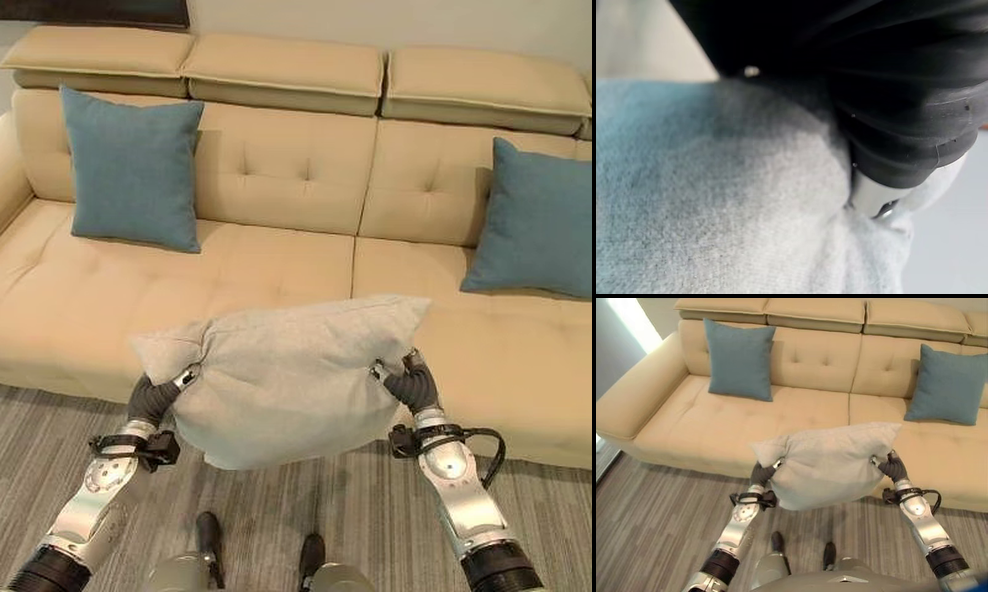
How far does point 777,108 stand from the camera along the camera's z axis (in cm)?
7.9

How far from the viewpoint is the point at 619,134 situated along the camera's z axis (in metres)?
0.070

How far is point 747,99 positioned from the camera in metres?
0.079

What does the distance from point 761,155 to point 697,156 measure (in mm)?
24

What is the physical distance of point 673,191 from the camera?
2.66 inches

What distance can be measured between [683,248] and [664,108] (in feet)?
0.170

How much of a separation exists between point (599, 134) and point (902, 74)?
0.343 ft

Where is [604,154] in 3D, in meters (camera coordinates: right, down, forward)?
(-0.067, -0.001, 0.067)

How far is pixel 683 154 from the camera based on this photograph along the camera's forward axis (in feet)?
0.238

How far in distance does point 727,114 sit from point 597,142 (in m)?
0.045

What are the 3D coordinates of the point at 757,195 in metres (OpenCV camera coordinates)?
(-0.014, 0.014, 0.071)

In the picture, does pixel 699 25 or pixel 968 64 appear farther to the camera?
pixel 699 25

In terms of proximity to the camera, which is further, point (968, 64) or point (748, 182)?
point (748, 182)

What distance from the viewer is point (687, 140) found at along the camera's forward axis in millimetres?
74

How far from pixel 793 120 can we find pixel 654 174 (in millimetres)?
55

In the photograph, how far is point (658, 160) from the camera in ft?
0.231

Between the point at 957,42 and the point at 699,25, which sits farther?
the point at 699,25

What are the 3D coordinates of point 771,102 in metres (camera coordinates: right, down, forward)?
(-0.010, -0.023, 0.079)

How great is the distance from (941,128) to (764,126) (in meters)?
0.062

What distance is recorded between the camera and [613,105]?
73 millimetres

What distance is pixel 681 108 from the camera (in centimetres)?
7.5
